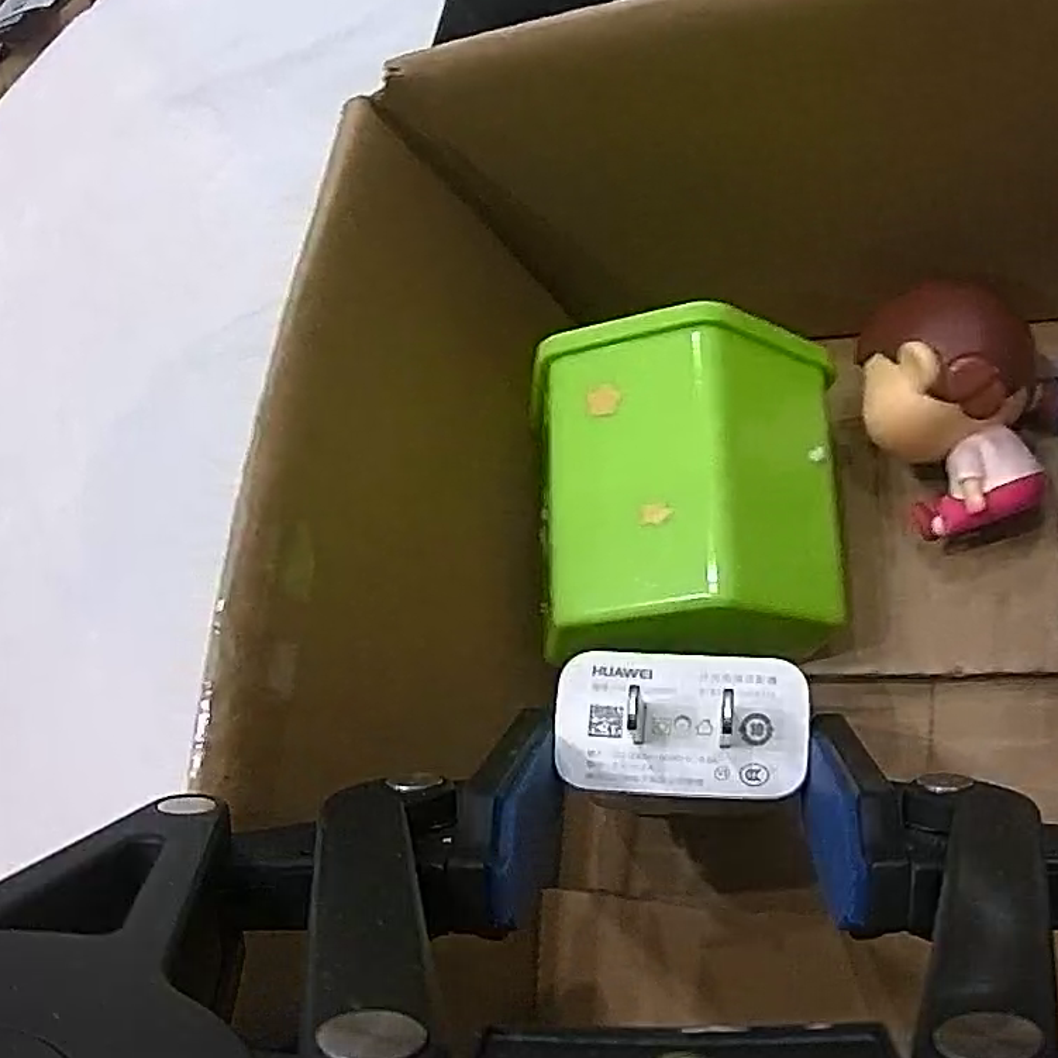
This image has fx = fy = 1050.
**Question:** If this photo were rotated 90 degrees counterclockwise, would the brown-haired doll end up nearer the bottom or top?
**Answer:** top

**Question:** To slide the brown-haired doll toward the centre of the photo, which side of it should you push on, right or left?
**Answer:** right

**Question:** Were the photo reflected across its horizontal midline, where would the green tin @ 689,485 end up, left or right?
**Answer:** right

